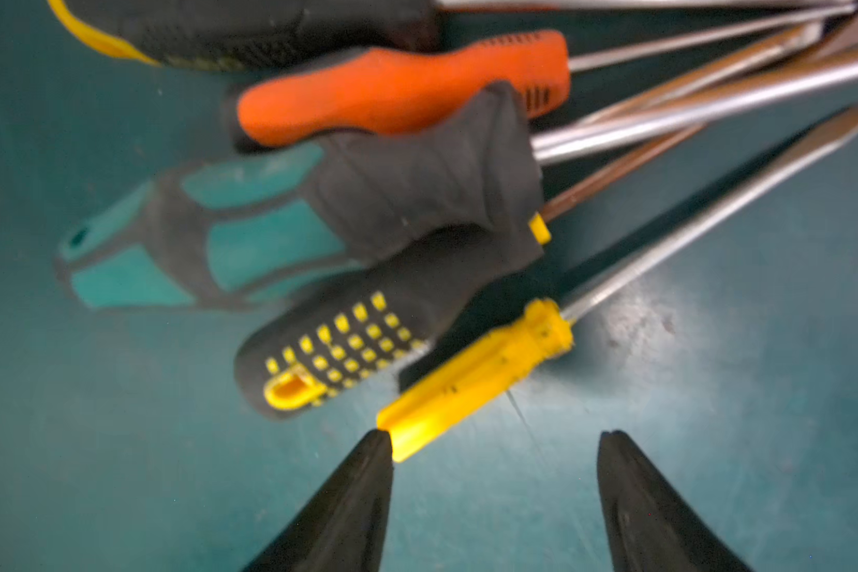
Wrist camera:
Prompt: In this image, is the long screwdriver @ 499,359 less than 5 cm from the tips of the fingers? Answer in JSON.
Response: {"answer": true}

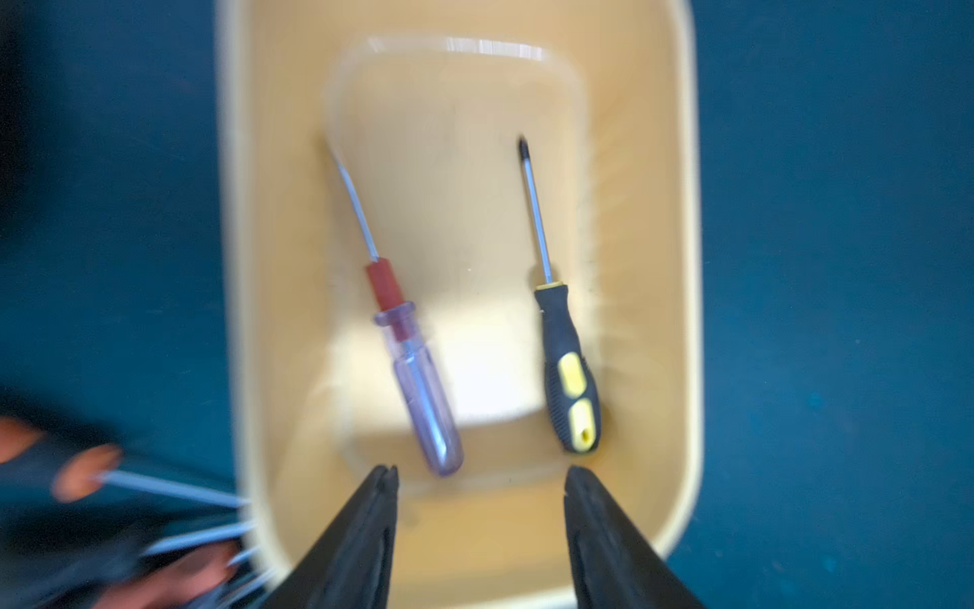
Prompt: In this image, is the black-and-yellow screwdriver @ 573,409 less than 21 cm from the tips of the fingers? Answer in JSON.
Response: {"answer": true}

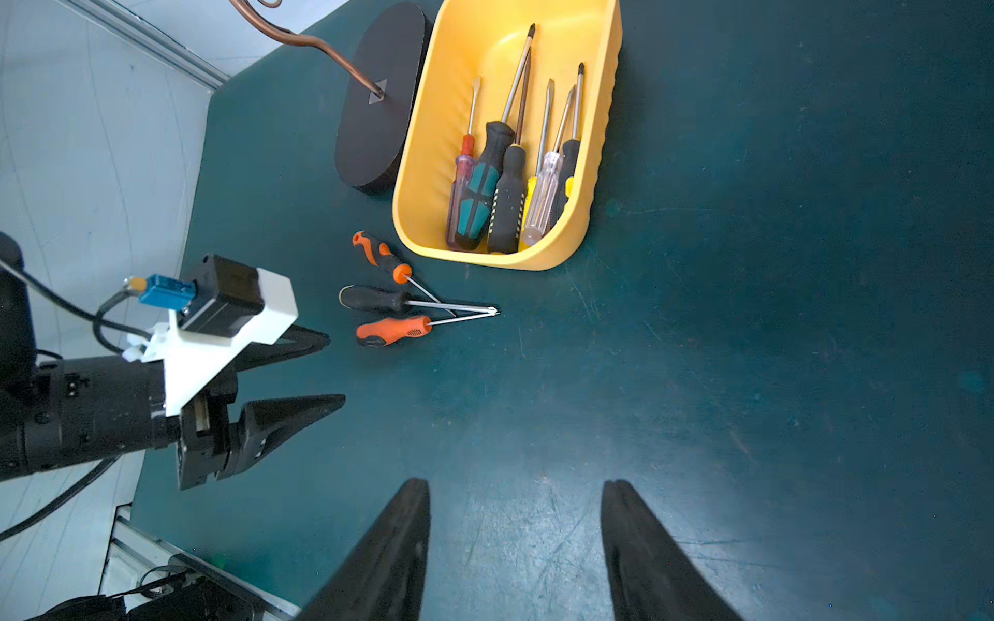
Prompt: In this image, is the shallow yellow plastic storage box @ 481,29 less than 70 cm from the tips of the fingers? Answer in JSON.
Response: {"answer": true}

